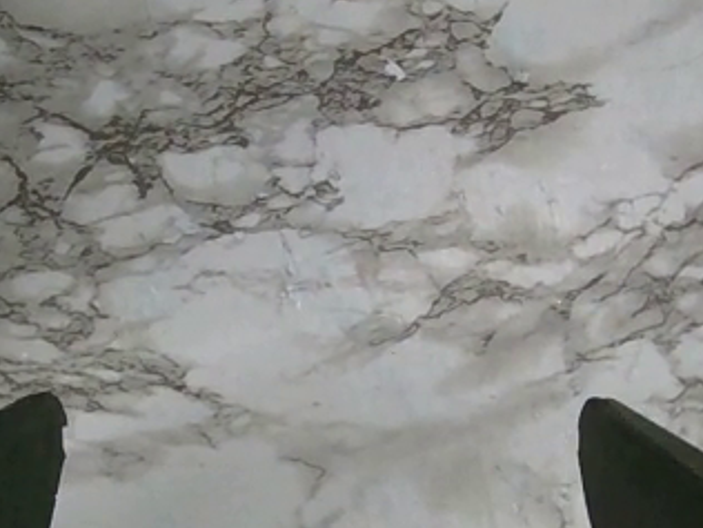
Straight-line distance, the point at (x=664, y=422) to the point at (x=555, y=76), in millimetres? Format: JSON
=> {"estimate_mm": 151}
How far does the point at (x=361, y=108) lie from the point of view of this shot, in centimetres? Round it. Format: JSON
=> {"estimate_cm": 35}
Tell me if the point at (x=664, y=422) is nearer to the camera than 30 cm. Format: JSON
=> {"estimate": false}
